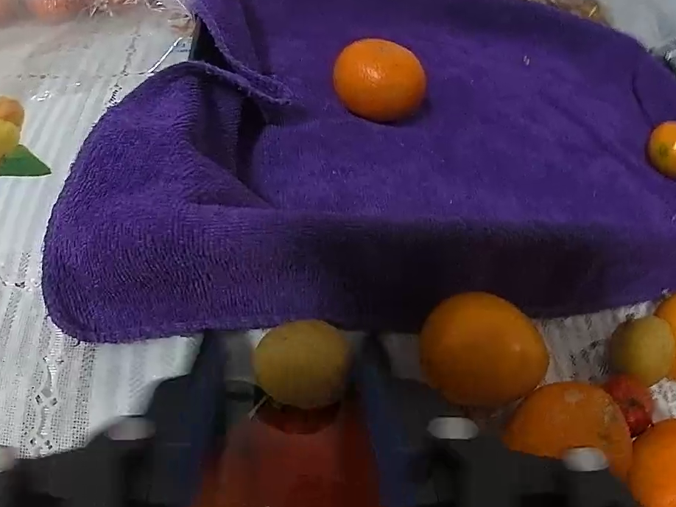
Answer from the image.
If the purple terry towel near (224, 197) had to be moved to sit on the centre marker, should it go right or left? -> Right
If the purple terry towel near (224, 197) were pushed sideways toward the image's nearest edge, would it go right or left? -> Left
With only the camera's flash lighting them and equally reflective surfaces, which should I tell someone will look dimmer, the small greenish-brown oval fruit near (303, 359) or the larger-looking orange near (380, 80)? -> The larger-looking orange
